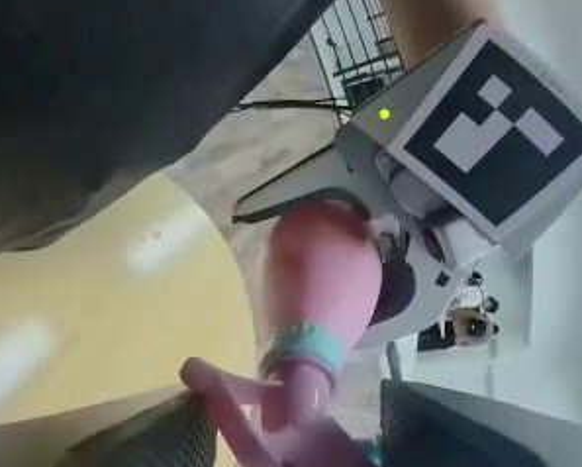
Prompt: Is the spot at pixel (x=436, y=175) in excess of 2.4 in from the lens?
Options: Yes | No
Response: Yes

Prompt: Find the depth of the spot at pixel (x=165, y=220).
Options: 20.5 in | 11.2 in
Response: 20.5 in

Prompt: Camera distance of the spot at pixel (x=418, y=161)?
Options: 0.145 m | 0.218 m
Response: 0.145 m

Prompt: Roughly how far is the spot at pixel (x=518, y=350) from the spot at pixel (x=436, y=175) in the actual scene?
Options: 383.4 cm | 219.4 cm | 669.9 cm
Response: 669.9 cm

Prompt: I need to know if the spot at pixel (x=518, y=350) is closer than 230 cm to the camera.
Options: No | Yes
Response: No

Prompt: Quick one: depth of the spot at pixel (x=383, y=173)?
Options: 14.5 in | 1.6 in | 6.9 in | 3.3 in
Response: 6.9 in

